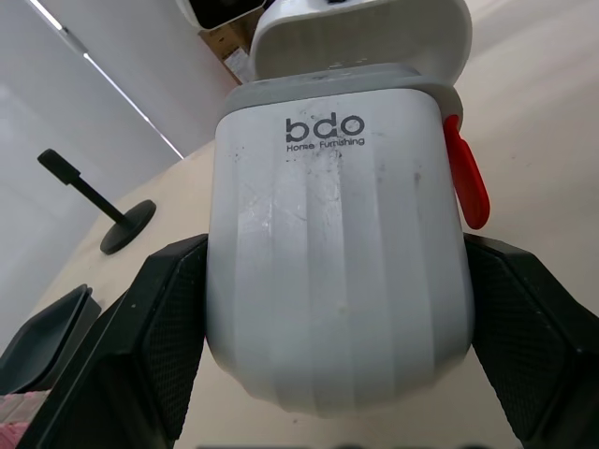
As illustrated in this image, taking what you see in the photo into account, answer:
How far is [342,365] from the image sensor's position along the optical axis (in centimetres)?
6.9

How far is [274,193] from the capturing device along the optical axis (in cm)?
8.2

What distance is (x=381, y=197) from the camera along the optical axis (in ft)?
0.253

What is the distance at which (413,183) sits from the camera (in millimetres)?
80

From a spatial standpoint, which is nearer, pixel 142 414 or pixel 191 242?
pixel 142 414

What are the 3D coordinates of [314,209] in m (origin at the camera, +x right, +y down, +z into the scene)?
(0.003, -0.003, 0.078)

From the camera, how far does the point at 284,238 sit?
0.077m

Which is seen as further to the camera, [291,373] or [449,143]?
[449,143]

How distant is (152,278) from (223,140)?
0.135 ft

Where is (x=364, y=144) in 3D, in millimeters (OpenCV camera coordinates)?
(14, -18, 83)

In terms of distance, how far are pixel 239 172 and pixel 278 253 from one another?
25mm

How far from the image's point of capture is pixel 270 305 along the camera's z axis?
0.073 metres

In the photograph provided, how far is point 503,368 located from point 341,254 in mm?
40

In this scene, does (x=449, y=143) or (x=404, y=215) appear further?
(x=449, y=143)

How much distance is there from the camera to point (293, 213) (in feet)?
0.258

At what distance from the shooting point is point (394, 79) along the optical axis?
9.0 centimetres

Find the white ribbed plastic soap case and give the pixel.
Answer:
[337,252]

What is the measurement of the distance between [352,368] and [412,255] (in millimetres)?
24
